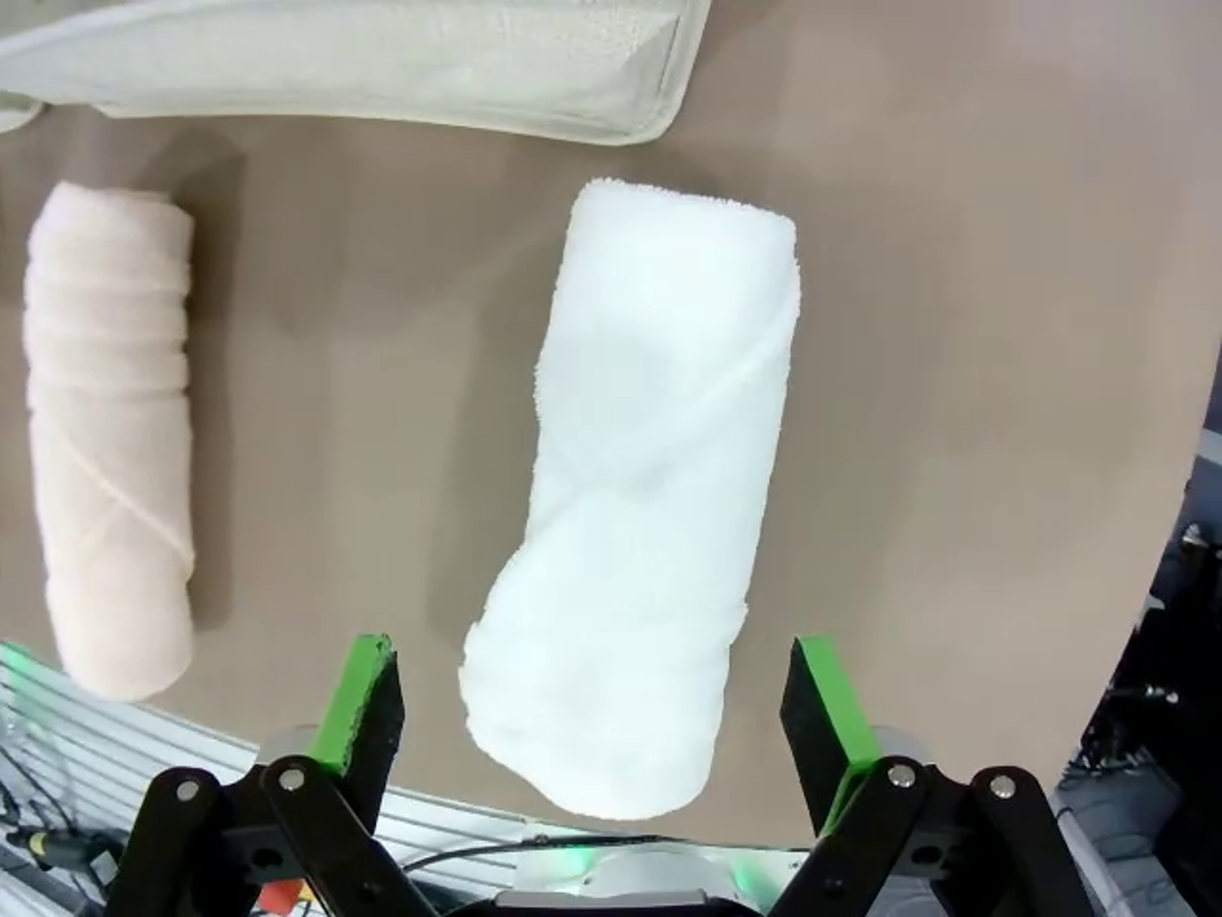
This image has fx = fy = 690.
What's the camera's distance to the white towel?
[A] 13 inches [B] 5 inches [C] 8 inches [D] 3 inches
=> [C] 8 inches
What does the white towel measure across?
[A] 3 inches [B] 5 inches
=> [A] 3 inches
